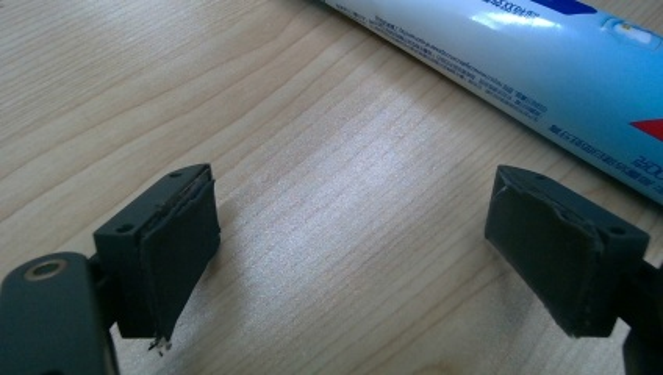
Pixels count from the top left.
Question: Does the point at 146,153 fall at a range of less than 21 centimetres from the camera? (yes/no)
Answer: yes

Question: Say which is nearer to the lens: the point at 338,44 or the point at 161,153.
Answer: the point at 161,153

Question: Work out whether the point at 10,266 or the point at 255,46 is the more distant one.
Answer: the point at 255,46

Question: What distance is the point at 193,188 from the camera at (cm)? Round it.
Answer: 8 centimetres

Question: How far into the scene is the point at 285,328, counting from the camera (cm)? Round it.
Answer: 10 centimetres

